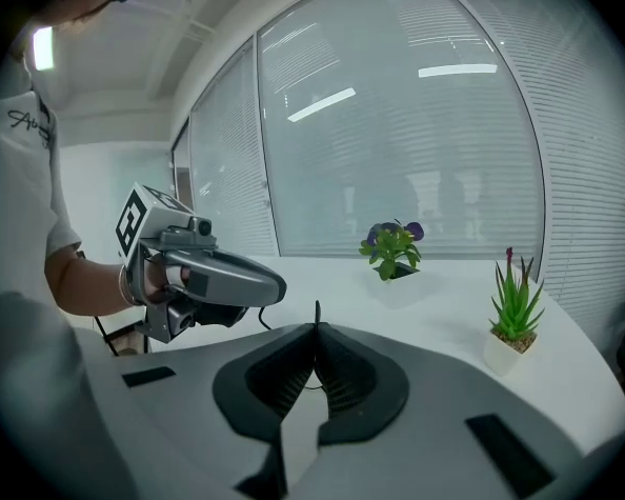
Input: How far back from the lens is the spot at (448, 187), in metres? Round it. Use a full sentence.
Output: The range from the camera to the spot at (448, 187) is 0.37 m.
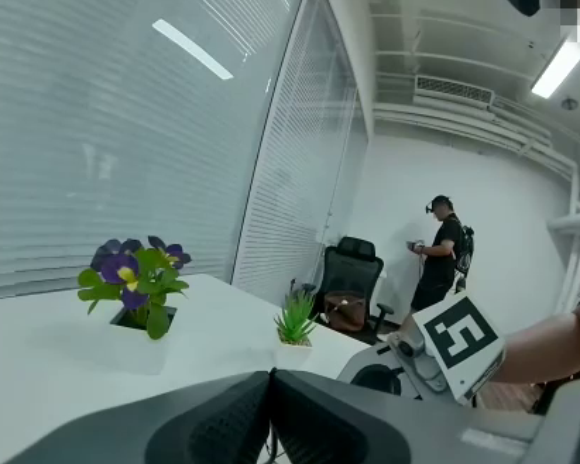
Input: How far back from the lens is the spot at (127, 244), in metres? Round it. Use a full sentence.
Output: The range from the camera to the spot at (127, 244) is 0.18 m.
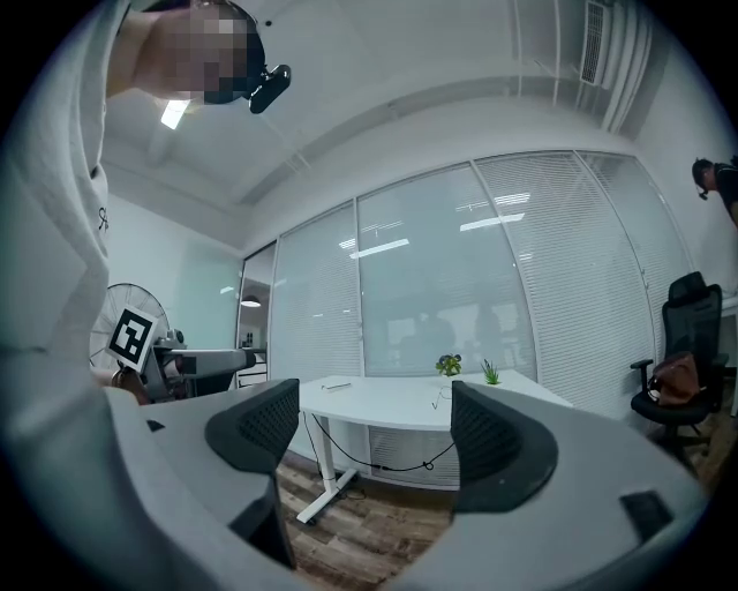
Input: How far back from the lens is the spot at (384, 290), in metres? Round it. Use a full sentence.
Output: The range from the camera to the spot at (384, 290) is 1.21 m.
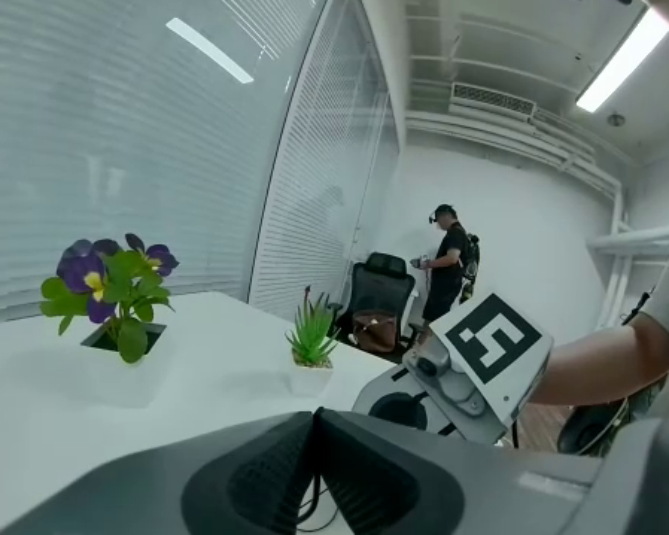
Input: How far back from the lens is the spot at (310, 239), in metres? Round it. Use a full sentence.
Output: The range from the camera to the spot at (310, 239) is 1.05 m.
